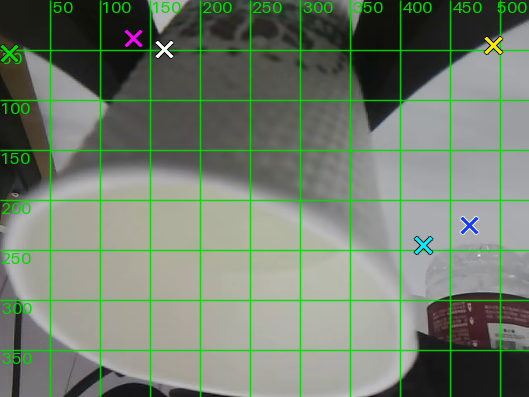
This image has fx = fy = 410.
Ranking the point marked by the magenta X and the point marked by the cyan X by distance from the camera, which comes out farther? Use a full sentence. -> Depth comparison of the point marked by the magenta X and the point marked by the cyan X: the farther is the point marked by the cyan X.
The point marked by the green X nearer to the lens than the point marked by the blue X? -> yep
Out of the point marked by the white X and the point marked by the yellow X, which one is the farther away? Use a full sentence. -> Between the point marked by the white X and the point marked by the yellow X, the object deeper in the scene is the point marked by the yellow X.
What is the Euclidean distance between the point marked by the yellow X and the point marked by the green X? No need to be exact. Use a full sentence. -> Going straight from the point marked by the yellow X to the point marked by the green X covers 356 mm.
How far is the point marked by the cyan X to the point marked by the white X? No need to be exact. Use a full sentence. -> Measured point to point, the point marked by the cyan X and the point marked by the white X are 495 mm apart.
